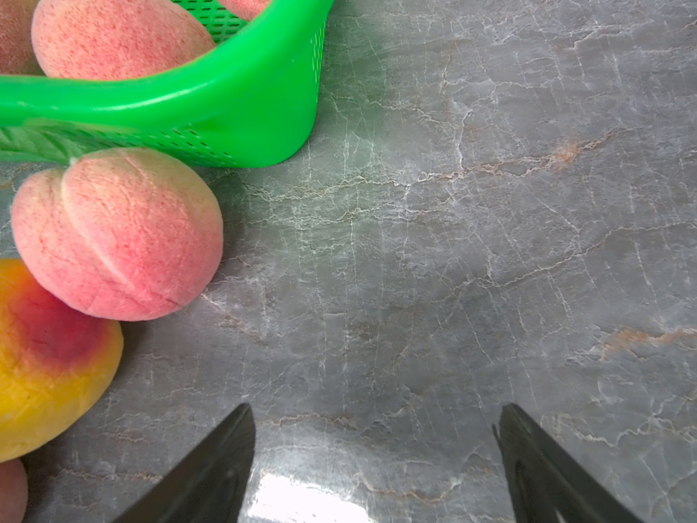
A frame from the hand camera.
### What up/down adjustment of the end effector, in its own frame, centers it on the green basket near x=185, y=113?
You'd move 8.4 centimeters up.

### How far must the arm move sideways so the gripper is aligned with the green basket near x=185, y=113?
About 5.7 centimeters to the left, I think.

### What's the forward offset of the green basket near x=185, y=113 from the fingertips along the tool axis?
3.4 centimeters or so.

